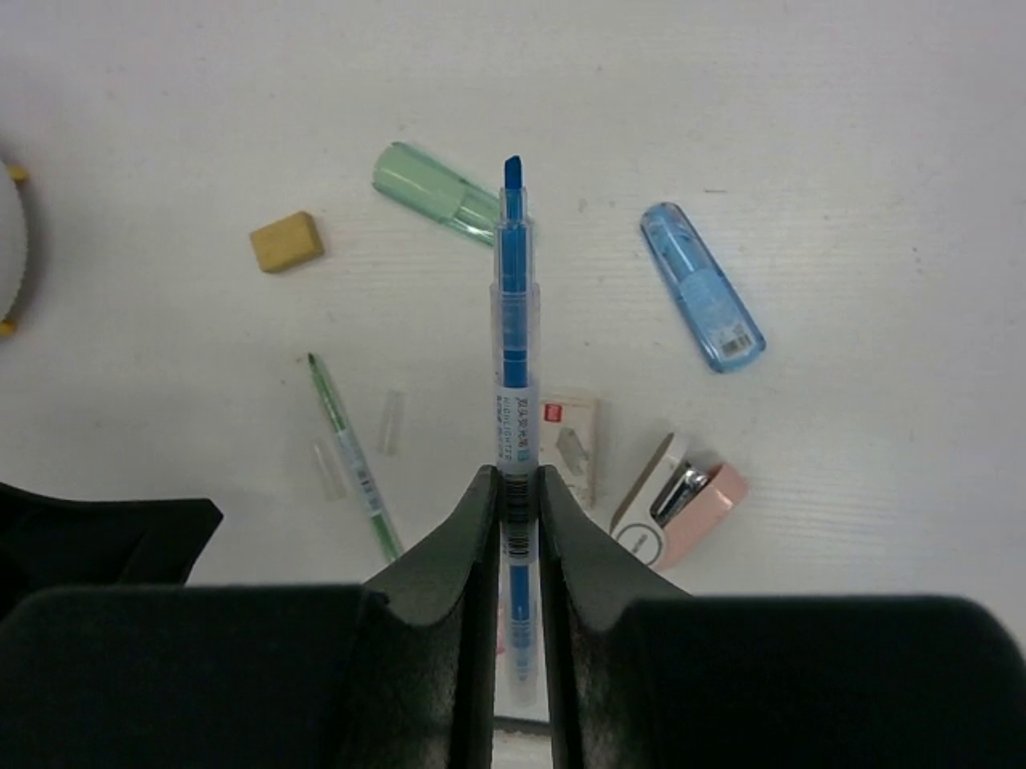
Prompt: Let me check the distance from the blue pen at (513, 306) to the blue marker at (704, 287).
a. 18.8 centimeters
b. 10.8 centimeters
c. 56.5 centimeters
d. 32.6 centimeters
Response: a

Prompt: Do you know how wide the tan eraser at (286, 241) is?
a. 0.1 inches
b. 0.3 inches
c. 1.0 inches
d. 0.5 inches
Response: c

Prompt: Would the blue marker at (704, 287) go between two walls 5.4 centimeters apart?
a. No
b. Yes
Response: b

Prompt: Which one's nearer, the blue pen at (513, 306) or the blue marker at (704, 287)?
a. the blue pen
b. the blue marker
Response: a

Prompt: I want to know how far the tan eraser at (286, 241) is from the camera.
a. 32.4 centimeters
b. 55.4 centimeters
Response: a

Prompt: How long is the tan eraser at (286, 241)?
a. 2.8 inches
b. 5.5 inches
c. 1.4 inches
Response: c

